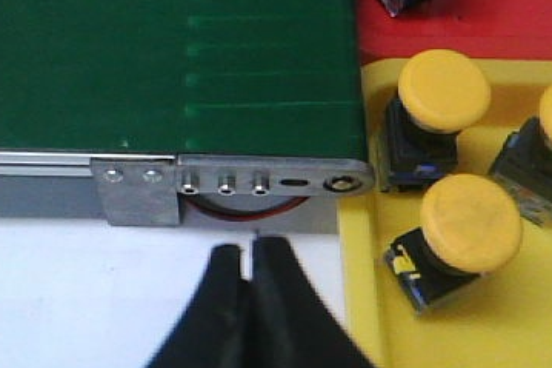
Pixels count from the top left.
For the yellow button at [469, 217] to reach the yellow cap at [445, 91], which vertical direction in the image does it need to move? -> up
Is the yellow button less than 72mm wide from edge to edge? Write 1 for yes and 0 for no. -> 1
